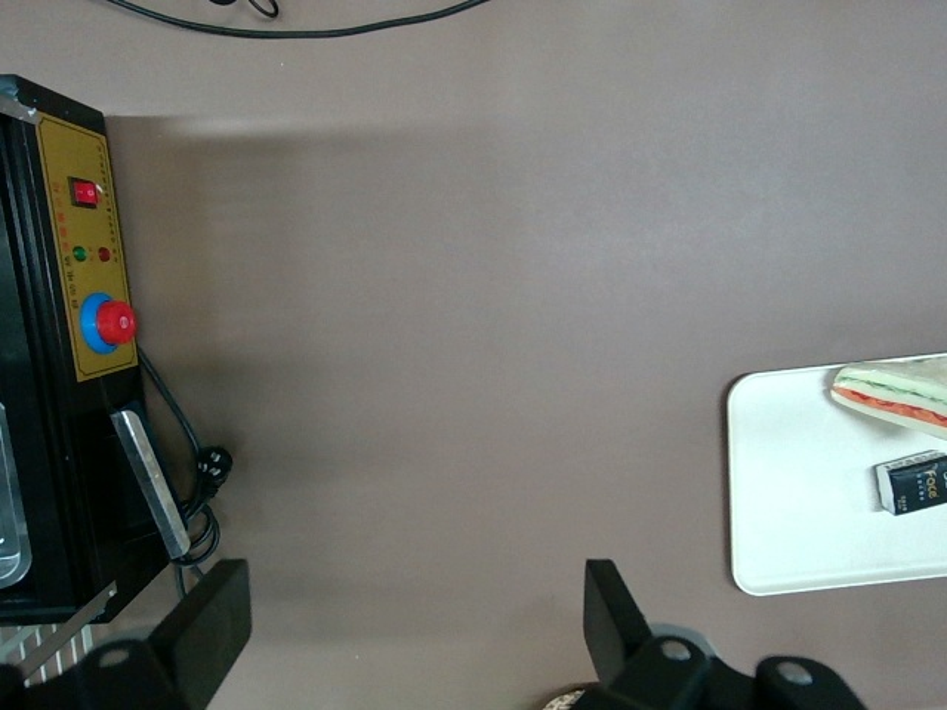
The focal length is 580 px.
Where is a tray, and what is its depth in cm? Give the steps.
Pixel: (810, 524)
Edge pixels: (834, 365), (841, 586)
Size in the image = √((841 - 834)² + (586 - 365)²) = 221 px
True size ≈ 24.8 cm
Distance = focal length · true size / size in the image = 580 · 24.8 / 221 = 65.1 cm
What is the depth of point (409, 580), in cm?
61.7
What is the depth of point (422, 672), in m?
0.633
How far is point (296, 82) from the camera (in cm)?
53.6
